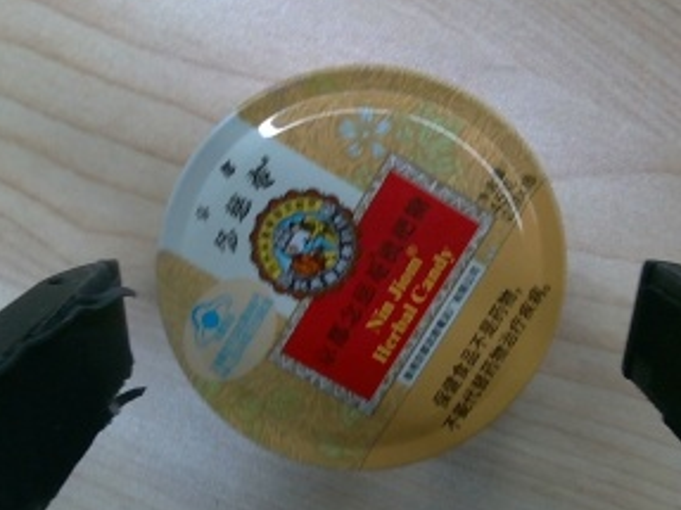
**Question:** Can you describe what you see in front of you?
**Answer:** A round gold tin of herbal candy with a red label sits on a pale wooden surface, with dark gripper fingers at the left and right edges.

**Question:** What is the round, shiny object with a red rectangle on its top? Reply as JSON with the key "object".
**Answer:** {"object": "herbal candy tin"}

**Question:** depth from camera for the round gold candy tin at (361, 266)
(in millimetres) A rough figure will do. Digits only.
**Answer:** 87

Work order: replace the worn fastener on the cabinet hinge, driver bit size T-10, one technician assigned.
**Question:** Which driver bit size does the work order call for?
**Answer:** The work order calls for a T-10 driver bit.

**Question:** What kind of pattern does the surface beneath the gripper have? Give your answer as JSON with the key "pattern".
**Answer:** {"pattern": "wood grain"}

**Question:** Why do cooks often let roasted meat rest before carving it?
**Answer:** Resting helps the meat hold on to its juices when it is cut.

